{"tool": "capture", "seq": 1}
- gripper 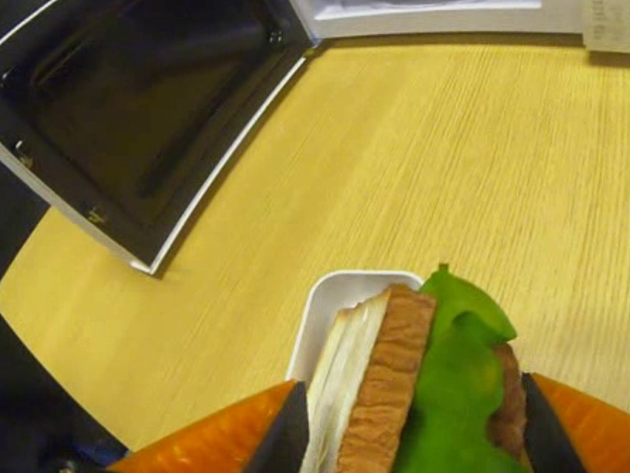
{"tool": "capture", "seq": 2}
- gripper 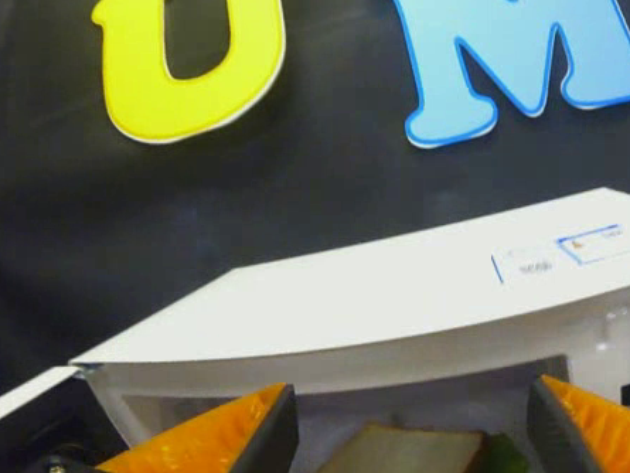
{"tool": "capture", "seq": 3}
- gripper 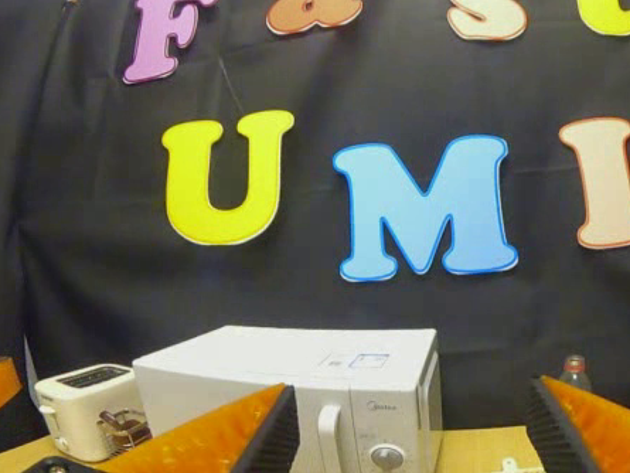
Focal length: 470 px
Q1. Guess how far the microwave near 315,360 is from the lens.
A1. 61.4cm

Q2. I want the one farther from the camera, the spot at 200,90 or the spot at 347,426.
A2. The spot at 200,90

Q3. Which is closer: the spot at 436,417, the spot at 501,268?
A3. The spot at 436,417

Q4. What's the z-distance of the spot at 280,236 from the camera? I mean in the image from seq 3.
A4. 89.4cm

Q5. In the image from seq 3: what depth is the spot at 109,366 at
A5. 82.5cm

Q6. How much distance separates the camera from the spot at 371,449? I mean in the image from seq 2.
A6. 33.9cm

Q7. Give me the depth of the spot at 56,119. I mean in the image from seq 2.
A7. 58.0cm

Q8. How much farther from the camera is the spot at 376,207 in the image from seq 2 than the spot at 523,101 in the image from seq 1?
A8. 17.9cm

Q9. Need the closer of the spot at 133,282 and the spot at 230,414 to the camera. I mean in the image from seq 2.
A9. The spot at 230,414

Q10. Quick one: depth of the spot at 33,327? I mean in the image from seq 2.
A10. 62.8cm

